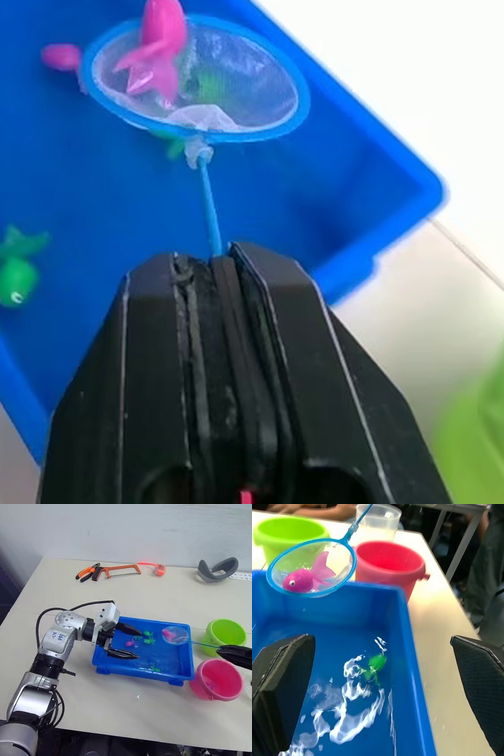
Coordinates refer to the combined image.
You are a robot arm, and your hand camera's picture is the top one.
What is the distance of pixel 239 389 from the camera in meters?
0.064

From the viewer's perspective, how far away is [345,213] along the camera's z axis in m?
0.289

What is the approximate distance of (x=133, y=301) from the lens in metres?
0.069

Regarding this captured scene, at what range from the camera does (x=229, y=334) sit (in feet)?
0.228

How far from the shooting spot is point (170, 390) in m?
0.060

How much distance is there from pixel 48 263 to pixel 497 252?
0.214 meters

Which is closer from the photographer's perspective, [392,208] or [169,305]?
[169,305]

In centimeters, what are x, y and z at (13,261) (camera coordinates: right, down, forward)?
(-9.8, 0.4, 24.2)

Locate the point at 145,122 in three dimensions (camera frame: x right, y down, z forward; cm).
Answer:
(-3.8, -4.6, 21.1)

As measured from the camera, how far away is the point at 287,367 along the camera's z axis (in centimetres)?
6.4

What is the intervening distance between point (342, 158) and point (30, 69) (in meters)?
0.163

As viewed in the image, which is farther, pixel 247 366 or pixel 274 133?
pixel 274 133

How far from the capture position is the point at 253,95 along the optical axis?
22.2 cm

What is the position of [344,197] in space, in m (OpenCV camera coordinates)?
(0.042, -0.025, 0.287)

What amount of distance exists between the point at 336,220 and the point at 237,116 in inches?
3.44

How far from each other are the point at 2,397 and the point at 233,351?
0.464ft

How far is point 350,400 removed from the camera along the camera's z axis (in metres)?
0.063

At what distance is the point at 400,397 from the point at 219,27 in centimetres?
19.6

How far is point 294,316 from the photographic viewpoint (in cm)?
7.0

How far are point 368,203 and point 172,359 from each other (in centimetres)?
22.7
